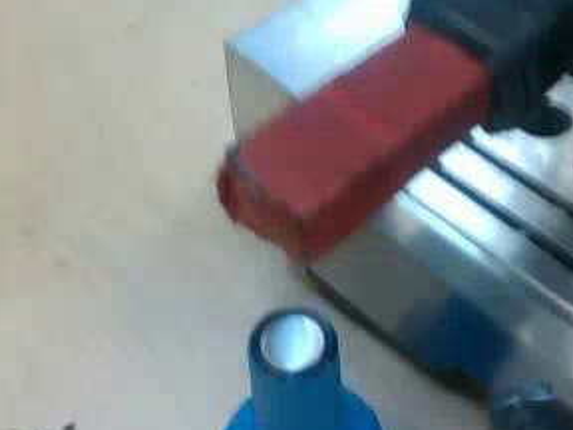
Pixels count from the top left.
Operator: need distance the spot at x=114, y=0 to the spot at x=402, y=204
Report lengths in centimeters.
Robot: 21.7 cm
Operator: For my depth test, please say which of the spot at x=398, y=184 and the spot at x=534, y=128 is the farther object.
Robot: The spot at x=534, y=128
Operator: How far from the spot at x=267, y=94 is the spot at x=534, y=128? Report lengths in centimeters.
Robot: 9.6 cm
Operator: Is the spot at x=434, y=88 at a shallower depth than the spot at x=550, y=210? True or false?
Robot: True
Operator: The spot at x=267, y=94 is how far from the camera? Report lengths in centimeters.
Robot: 43.1 cm
